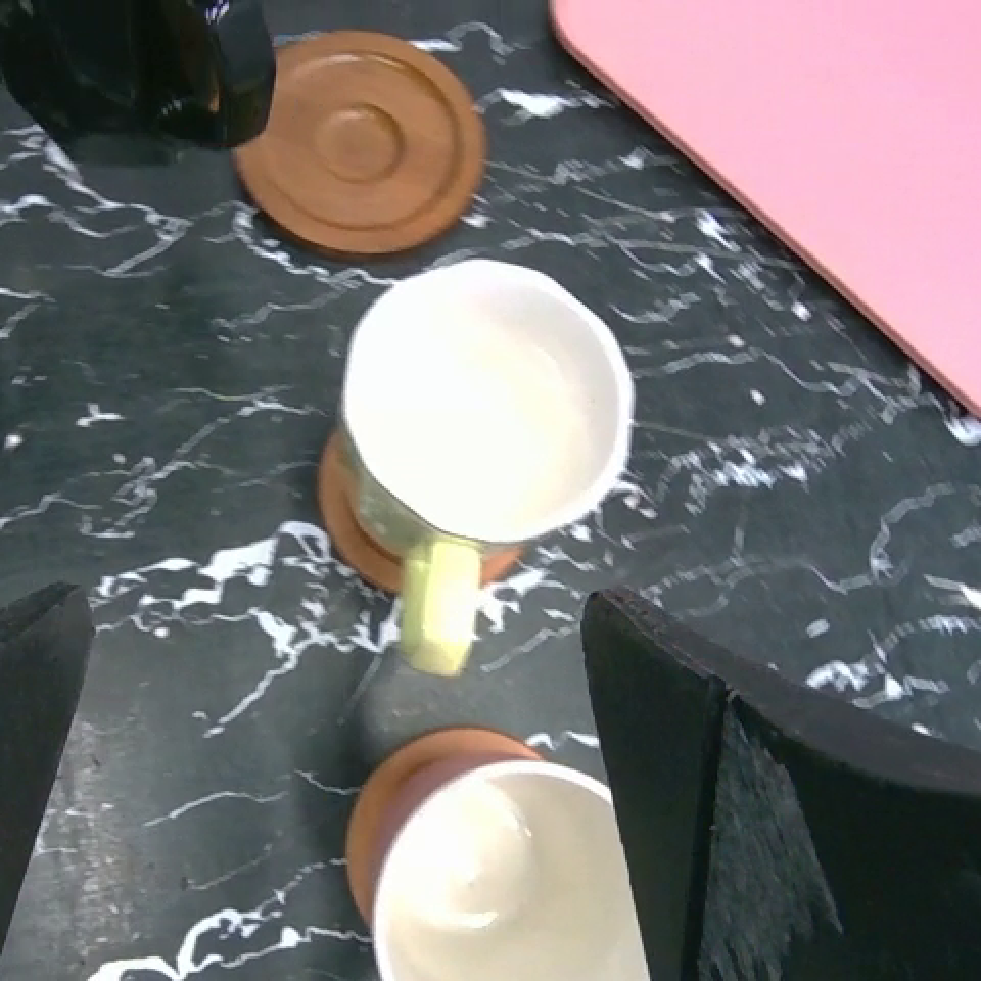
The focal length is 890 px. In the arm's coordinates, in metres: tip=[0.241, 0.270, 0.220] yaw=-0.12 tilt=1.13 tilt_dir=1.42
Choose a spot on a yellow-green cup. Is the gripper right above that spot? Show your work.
Yellow-green cup: pixel (487, 403)
Where the gripper would land: (309, 679)
Error right in the picture ≈ 0.049 m
Error up in the picture ≈ 0.071 m
Picture right, in the arm's axes = (cos(yaw), sin(yaw)) = (cos(-0.12), sin(-0.12)) = (0.993, -0.120)
Picture up, in the arm's axes = (-sin(yaw), cos(yaw)) = (0.120, 0.993)
Move = error right × picture right + error up × picture up = 0.049 × (0.993, -0.120) + 0.071 × (0.120, 0.993) = (0.057, 0.065) m
Goal = tip + move = (0.241, 0.270) + (0.057, 0.065) = (0.298, 0.335) m
Length of the move = √(0.057² + 0.065²) = 0.086 m
Lined up (within 0.02 m)? 0.086 ≥ 0.02, so no
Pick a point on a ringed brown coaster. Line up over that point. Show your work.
Ringed brown coaster: pixel (360, 168)
Where the gripper would land: (309, 679)
Error right in the picture ≈ 0.019 m
Error up in the picture ≈ 0.218 m
Picture right, in the arm's axes = (cos(yaw), sin(yaw)) = (cos(-0.12), sin(-0.12)) = (0.993, -0.120)
Picture up, in the arm's axes = (-sin(yaw), cos(yaw)) = (0.120, 0.993)
Move = error right × picture right + error up × picture up = 0.019 × (0.993, -0.120) + 0.218 × (0.120, 0.993) = (0.045, 0.214) m
Goal = tip + move = (0.241, 0.270) + (0.045, 0.214) = (0.286, 0.484) m
Length of the move = √(0.045² + 0.214²) = 0.219 m
Lined up before the move (within 0.02 m)? 0.219 ≥ 0.02, so no
